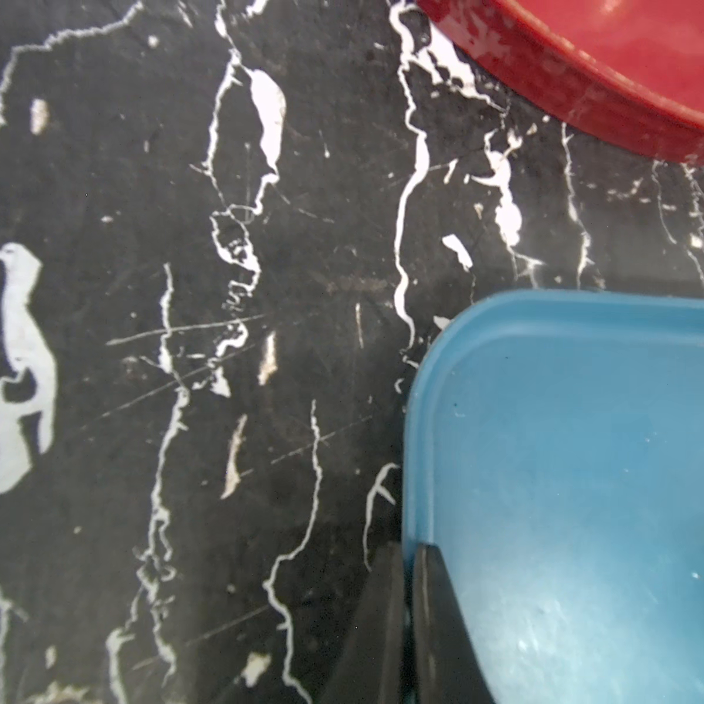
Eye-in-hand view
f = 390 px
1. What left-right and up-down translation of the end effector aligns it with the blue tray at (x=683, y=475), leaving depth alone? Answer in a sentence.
You'd go 7.8 centimeters to the right and 0.5 centimeters up.
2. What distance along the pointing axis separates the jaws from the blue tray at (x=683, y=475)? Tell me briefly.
Still 2.3 centimeters.
